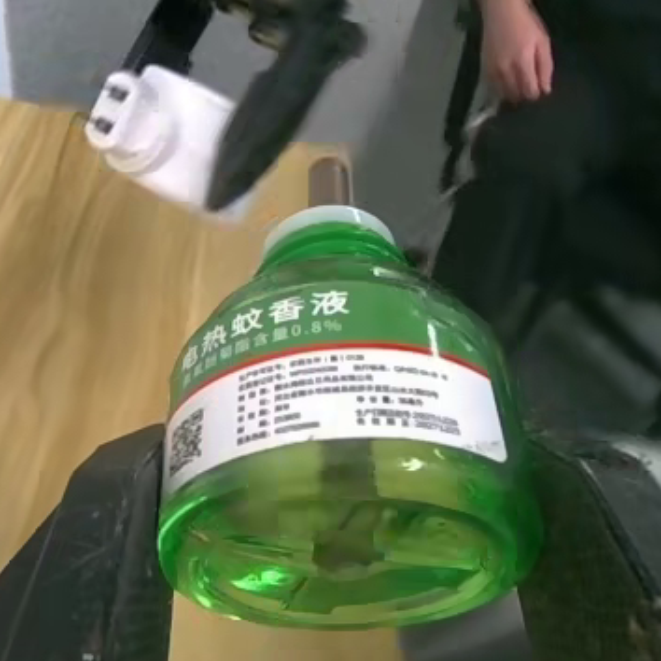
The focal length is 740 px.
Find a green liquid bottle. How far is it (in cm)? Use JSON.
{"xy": [340, 447], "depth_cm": 6.9}
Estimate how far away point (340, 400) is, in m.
0.07
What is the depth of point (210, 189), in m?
0.24
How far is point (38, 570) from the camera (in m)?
0.07
